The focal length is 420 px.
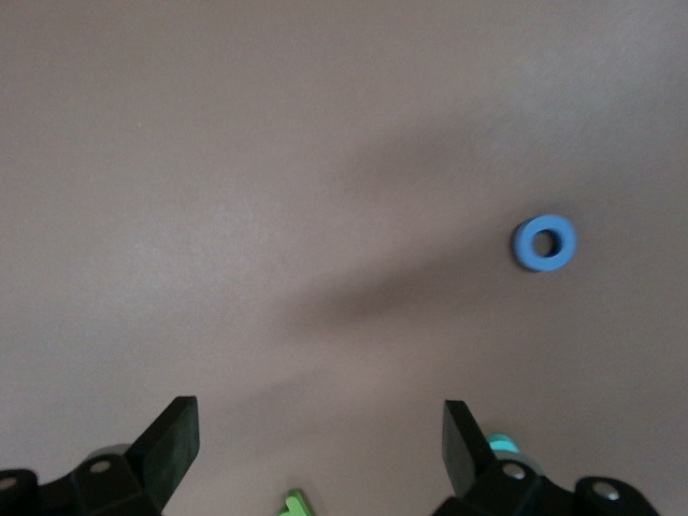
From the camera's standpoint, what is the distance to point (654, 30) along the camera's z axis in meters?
0.239

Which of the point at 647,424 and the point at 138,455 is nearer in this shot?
the point at 138,455

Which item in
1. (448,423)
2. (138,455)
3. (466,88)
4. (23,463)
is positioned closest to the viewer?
(138,455)

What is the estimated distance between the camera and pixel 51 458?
0.939 feet

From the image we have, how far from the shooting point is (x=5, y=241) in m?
0.264

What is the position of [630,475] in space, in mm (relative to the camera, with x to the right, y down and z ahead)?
(192, 145, 280)

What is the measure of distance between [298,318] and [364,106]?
137mm

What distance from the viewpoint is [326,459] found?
28.3 cm

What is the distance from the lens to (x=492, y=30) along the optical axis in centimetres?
24.1

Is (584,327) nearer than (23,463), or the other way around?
(584,327)

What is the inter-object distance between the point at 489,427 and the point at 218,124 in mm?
261

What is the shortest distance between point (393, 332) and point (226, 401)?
121 mm

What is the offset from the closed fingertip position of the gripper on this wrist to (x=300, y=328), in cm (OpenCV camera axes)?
(-2.0, -2.0, 10.5)

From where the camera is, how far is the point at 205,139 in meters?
0.252

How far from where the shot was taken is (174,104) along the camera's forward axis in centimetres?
25.0

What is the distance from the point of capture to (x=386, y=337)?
0.882 feet

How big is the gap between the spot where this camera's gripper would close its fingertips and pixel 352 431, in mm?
126

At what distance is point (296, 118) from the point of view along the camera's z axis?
0.820 feet

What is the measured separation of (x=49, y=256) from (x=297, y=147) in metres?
0.174

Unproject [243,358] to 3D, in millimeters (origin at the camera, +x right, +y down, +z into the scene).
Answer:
(-68, 63, 273)

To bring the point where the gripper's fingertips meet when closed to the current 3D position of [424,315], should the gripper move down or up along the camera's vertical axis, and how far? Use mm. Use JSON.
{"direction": "up", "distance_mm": 28}

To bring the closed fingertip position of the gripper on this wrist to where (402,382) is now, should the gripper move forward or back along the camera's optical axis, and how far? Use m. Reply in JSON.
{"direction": "forward", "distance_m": 0.109}

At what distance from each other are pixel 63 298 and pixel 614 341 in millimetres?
358

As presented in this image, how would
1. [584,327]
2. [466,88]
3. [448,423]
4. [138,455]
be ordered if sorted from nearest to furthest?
[138,455] → [448,423] → [466,88] → [584,327]

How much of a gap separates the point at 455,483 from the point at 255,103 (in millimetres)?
222

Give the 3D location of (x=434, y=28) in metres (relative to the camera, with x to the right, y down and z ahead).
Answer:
(0.051, -0.137, 0.241)

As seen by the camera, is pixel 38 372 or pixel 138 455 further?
pixel 38 372
